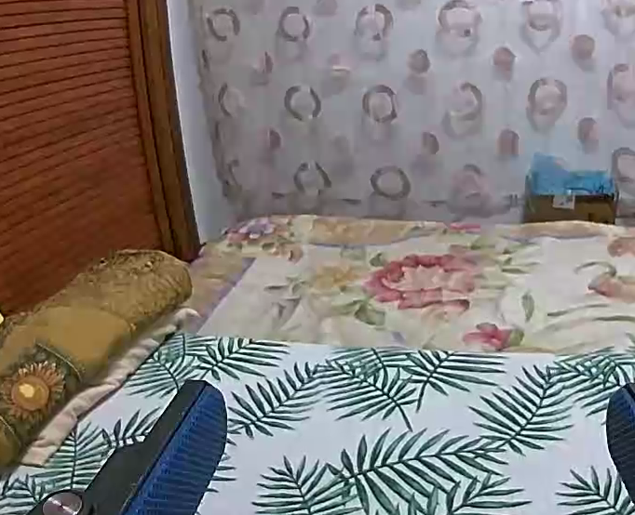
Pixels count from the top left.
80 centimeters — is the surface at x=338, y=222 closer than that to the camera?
No.
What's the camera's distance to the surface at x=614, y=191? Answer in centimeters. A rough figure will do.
184
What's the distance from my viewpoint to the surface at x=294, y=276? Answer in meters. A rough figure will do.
1.34
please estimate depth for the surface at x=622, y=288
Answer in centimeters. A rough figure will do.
112
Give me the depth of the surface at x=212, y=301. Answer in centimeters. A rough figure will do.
122
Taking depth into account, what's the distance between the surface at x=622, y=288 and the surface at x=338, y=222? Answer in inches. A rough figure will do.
32
